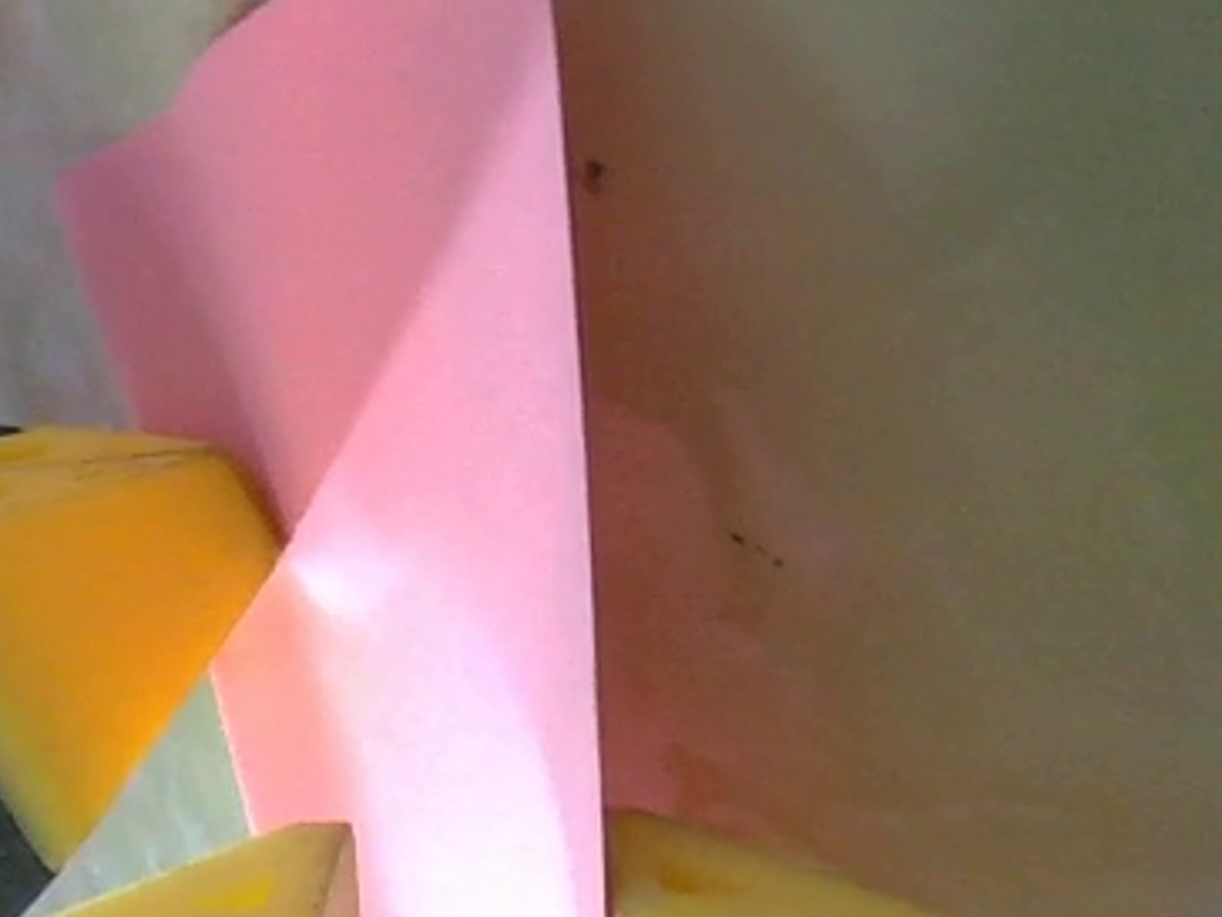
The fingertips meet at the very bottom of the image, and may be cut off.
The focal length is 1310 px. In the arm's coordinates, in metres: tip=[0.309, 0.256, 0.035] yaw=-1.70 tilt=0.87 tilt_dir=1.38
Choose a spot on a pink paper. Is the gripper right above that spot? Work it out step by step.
Pink paper: pixel (330, 250)
Going straight down, the gripper lands at: (666, 741)
Offset right in the picture: about -0.038 m
Offset up in the picture: about 0.033 m
Picture right, in the arm's axes = (cos(yaw), sin(yaw)) = (cos(-1.70), sin(-1.70)) = (-0.129, -0.992)
Picture up, in the arm's axes = (-sin(yaw), cos(yaw)) = (0.992, -0.129)
Move = offset right * picture right + offset up * picture up = -0.038 * (-0.129, -0.992) + 0.033 * (0.992, -0.129) = (0.038, 0.033) m
New position = tip + move = (0.309, 0.256) + (0.038, 0.033) = (0.347, 0.289) m
Distance to move = sqrt(0.038^2 + 0.033^2) = 0.050 m
Lined up (within 0.02 m)? 0.050 >= 0.02, so no
